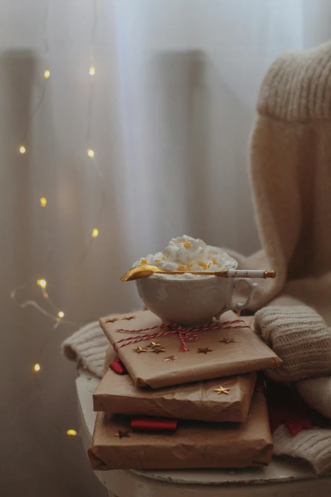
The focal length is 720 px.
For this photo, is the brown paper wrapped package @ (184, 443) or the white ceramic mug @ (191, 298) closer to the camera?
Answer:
It looks like the brown paper wrapped package is nearer.
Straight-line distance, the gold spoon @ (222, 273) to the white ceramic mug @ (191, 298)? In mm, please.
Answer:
Estimated: 40 mm.
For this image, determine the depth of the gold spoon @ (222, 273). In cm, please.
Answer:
It's roughly 73.2 cm from the lens.
